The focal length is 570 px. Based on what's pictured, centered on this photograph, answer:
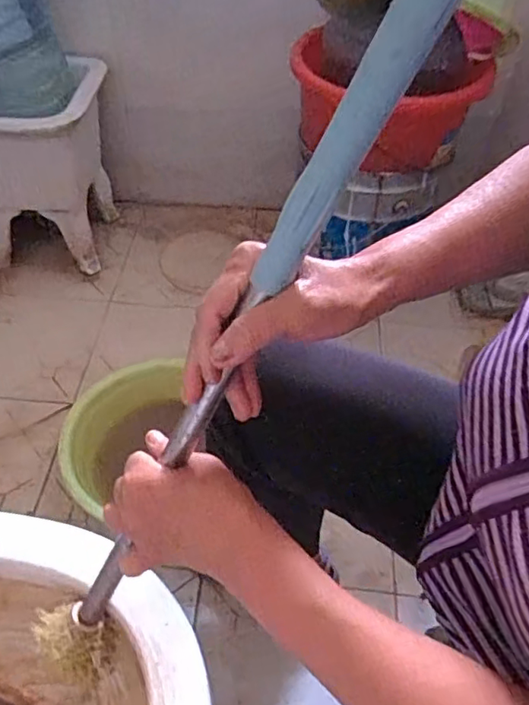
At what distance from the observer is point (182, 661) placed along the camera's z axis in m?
0.42

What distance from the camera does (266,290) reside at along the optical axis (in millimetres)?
328

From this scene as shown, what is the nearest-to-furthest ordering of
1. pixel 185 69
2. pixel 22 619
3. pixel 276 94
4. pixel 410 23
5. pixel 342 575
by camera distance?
pixel 410 23 < pixel 22 619 < pixel 342 575 < pixel 185 69 < pixel 276 94

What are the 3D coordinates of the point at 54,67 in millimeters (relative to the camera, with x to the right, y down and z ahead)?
(-414, -546, 1123)

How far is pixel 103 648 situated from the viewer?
436 millimetres

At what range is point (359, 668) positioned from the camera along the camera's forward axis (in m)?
0.28

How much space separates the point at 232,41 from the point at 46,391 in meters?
0.85

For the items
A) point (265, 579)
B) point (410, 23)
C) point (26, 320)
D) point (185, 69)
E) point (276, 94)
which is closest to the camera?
point (410, 23)

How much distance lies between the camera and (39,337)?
114.0cm

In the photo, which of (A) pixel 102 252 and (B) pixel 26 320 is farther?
(A) pixel 102 252

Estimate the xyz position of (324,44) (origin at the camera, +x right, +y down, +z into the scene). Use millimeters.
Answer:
(83, -459, 916)

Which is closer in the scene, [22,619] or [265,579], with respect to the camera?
[265,579]

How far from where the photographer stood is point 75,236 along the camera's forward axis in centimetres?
126.1

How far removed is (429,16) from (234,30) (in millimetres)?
1136

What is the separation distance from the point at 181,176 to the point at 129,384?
0.68 metres

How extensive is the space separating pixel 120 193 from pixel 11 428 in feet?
2.18

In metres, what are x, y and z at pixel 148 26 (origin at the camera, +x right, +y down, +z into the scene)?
(-0.240, -0.643, 1.184)

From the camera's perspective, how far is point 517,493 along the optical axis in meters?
0.30

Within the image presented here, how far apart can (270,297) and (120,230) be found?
1120 millimetres

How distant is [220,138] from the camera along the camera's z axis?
144.9 cm

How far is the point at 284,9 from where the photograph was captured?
50.14 inches

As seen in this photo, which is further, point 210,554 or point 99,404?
point 99,404

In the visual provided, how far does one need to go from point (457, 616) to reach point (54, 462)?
0.78 meters
